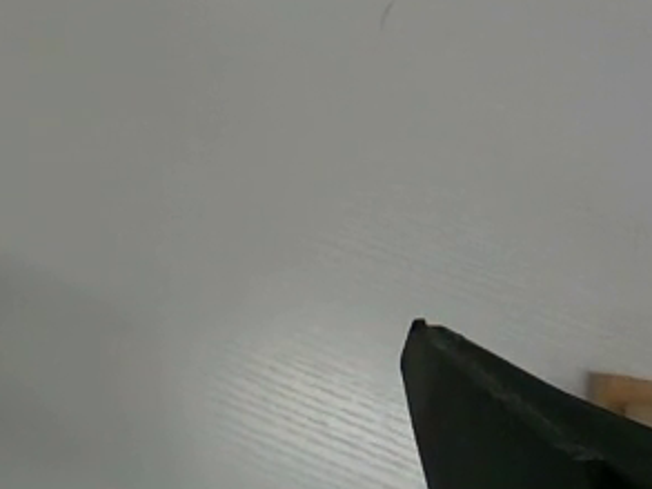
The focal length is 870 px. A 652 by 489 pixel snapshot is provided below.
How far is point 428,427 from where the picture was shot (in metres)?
0.138

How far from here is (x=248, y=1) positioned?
0.391 metres

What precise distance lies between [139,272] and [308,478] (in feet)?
0.369

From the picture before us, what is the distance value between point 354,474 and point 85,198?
164 mm

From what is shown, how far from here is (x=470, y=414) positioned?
0.392 feet

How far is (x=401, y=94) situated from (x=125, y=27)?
0.127 meters

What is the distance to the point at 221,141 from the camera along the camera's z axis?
14.98 inches

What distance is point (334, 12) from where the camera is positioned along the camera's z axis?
40.0 cm

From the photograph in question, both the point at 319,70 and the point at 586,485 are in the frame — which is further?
the point at 319,70

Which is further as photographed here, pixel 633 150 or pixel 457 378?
pixel 633 150

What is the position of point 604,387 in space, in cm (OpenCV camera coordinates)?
(11.7, 6.2, 39.9)

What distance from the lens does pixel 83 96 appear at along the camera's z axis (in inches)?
14.52

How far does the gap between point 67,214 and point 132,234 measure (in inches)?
1.14

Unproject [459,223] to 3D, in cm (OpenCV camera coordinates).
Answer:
(5.7, -0.9, 40.1)

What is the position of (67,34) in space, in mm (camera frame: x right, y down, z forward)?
(-113, -93, 371)

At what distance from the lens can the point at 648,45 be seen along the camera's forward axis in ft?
1.420

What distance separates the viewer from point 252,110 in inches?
15.17

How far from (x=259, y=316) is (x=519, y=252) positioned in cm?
12.0

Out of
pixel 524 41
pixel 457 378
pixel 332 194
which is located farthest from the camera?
pixel 524 41

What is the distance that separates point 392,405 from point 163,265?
0.115 metres

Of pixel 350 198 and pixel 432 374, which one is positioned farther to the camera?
pixel 350 198

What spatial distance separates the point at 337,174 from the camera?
0.391 m

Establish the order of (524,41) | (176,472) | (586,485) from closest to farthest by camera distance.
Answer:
(586,485) < (176,472) < (524,41)
